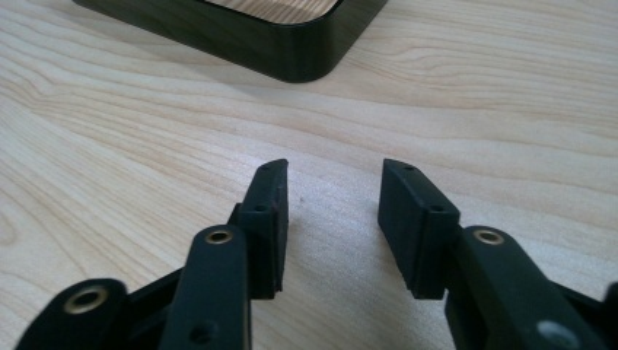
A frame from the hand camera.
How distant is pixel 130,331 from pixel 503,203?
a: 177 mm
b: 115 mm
b
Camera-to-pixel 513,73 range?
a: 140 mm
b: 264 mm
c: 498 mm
a
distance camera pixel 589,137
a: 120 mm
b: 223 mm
a
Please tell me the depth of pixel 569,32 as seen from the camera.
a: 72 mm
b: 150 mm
b
